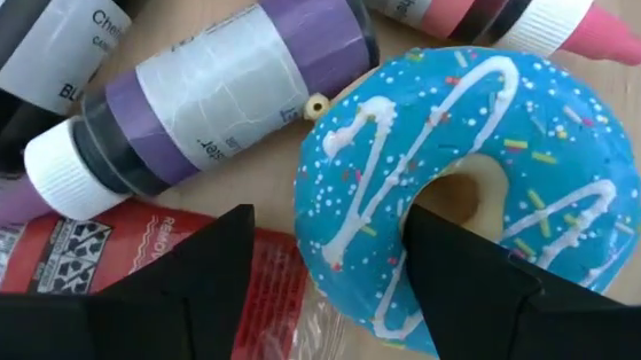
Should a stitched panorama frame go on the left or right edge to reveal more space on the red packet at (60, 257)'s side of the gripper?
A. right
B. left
B
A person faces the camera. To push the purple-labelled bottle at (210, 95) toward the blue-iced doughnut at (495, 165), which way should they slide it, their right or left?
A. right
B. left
B
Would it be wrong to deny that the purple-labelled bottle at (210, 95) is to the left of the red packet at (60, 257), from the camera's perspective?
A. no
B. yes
A
